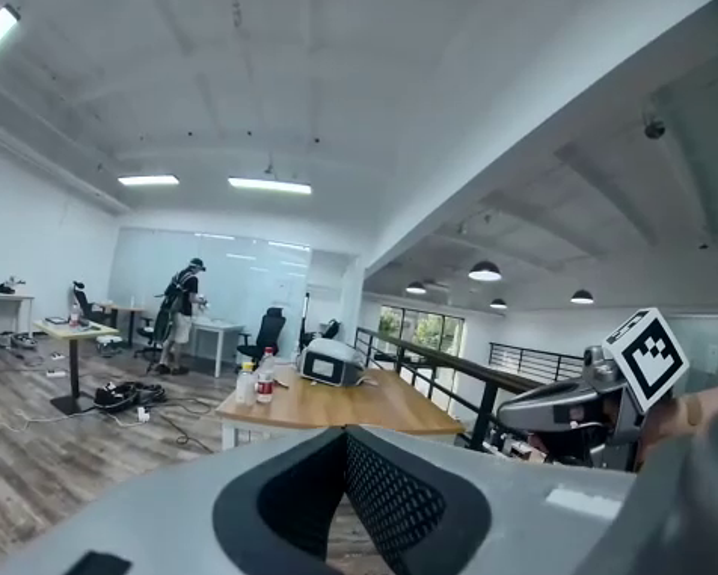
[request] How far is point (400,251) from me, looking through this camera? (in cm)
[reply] 316.8 cm
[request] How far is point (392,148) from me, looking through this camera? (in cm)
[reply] 333.5 cm
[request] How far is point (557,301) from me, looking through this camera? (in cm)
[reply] 542.9 cm
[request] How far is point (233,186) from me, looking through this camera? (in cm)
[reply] 414.1 cm
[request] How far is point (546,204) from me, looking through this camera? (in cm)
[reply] 344.0 cm
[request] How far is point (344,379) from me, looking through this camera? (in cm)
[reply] 121.6 cm
